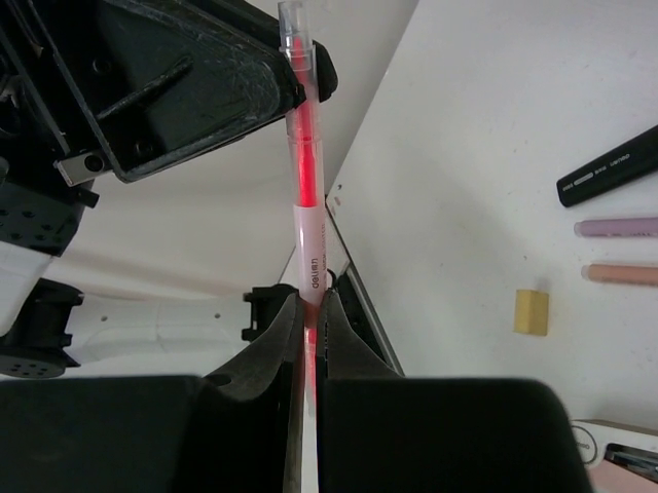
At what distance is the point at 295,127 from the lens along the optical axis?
0.112 meters

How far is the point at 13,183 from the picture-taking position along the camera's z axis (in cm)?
22.5

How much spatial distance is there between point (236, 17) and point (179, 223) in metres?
0.665

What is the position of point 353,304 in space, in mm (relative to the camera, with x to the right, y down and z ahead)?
(30, 75, 550)

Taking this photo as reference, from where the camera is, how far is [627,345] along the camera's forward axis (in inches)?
9.78

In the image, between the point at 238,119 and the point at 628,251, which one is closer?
the point at 238,119

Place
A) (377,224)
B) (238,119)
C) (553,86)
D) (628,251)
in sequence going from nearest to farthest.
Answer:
(238,119) < (628,251) < (553,86) < (377,224)

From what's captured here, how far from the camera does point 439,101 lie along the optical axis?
1.565ft

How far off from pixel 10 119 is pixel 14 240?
3.14 inches

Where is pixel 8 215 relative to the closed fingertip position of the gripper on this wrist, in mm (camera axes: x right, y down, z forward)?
(-188, -40, 92)

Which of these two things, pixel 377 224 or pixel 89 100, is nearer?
pixel 89 100

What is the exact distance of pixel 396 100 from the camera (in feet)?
1.870

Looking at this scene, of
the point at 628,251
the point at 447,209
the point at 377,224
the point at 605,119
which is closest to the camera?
the point at 628,251

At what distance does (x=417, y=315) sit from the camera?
1.438 feet

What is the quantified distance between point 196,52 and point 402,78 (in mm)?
506

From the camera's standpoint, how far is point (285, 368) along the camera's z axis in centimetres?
8.1

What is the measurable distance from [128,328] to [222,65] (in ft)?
1.288

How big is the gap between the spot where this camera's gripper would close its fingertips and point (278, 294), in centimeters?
32.9

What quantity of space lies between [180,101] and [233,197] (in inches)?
24.14

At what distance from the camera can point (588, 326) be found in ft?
0.891

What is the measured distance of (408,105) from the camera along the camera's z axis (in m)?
0.538

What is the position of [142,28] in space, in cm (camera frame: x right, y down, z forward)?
(-5.9, -6.9, 12.5)

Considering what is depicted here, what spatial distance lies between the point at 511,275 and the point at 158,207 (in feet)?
1.946

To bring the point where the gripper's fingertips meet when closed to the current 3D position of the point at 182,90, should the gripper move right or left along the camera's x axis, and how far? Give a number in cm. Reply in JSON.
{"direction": "left", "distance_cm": 4.2}

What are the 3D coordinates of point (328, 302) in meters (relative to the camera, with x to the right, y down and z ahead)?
(-0.001, 0.017, 0.130)

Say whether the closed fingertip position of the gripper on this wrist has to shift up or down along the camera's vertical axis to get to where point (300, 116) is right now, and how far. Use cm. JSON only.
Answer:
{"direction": "up", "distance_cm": 5.5}

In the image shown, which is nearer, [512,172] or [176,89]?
[176,89]
